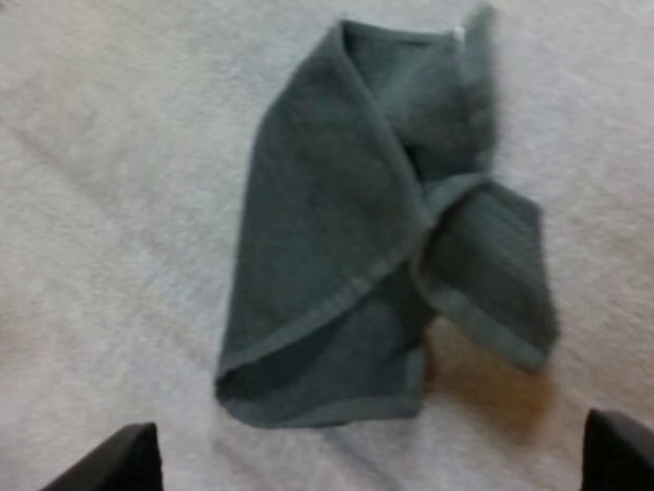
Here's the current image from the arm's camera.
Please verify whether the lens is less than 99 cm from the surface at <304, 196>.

yep

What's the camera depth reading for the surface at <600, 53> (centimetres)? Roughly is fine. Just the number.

38

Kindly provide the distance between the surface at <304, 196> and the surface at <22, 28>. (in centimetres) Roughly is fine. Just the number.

26

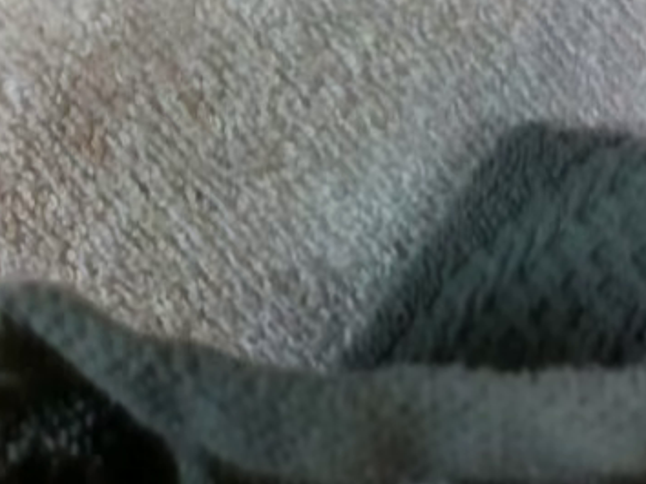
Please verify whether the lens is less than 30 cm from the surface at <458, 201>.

yep

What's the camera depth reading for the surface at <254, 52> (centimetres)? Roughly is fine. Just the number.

18

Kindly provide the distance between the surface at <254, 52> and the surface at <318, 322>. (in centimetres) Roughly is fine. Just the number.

4

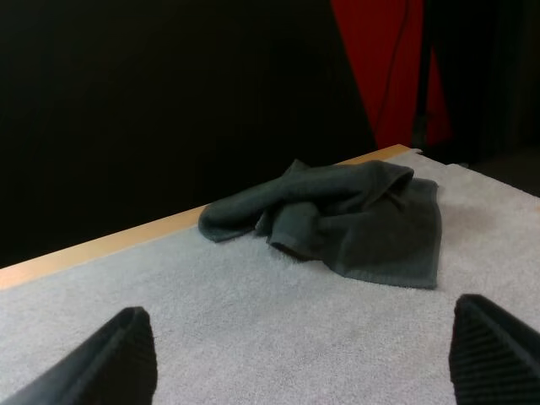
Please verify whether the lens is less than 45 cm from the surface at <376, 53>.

nope

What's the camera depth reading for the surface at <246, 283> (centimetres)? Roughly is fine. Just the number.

63

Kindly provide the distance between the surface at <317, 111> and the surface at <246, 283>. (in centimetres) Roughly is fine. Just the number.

55

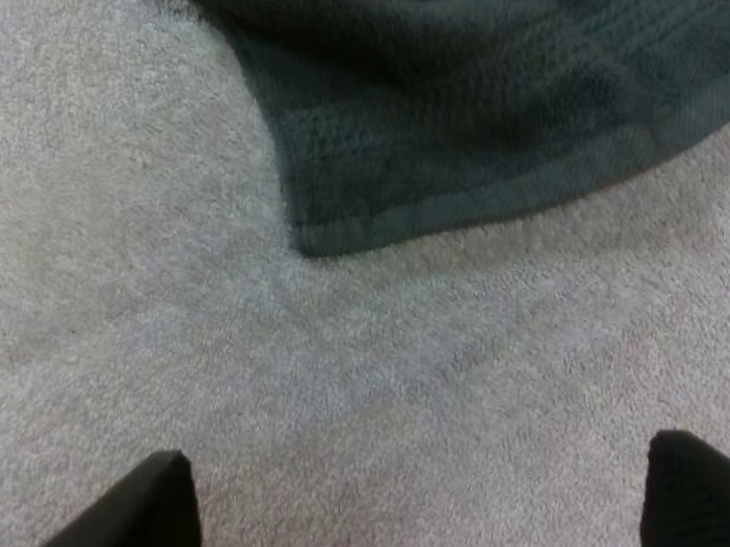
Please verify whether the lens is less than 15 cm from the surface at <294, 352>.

nope

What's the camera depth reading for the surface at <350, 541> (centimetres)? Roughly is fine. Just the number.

28

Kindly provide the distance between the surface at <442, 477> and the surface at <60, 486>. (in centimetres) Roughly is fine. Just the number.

14

